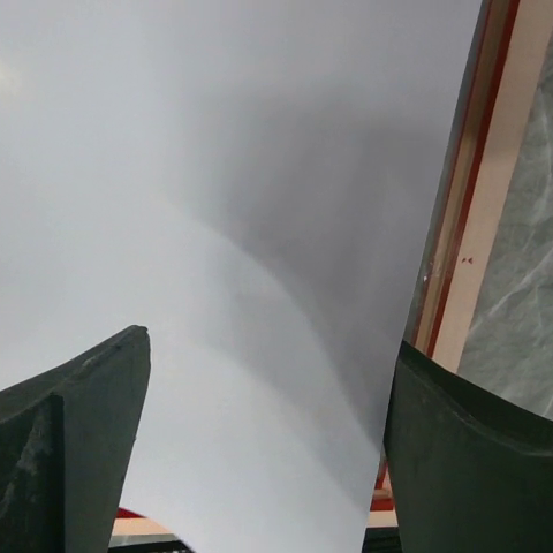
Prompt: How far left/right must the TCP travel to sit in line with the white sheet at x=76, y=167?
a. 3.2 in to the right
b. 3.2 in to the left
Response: b

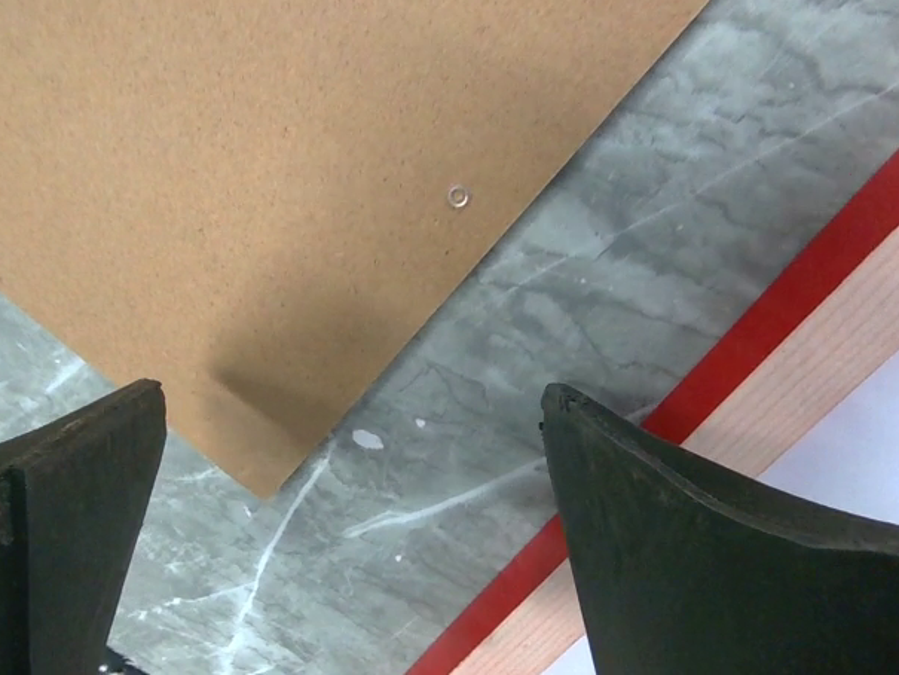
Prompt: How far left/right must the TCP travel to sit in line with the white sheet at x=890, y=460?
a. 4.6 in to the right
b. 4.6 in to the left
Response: a

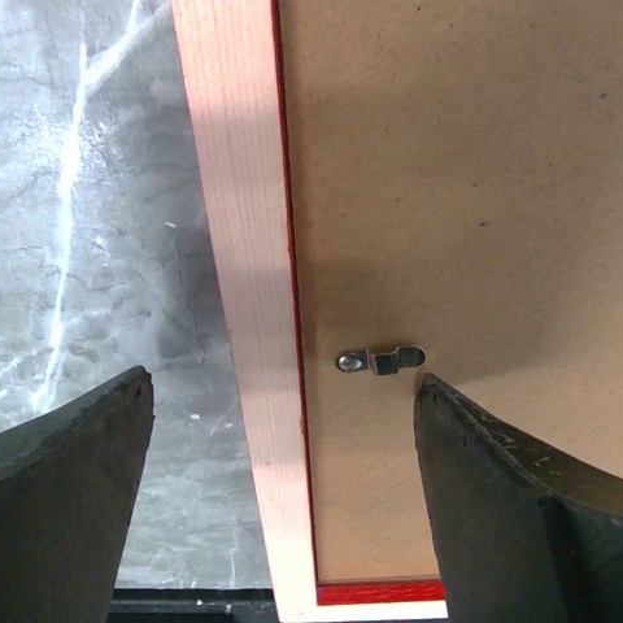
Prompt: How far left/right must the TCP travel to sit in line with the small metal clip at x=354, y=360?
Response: 0.7 in to the right

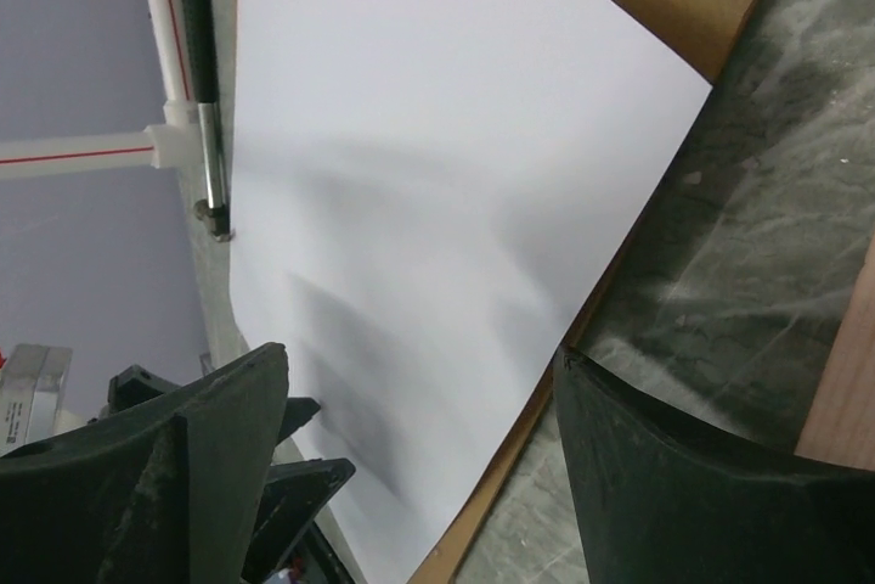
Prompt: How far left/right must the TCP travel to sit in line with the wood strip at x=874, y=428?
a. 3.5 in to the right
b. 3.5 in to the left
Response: a

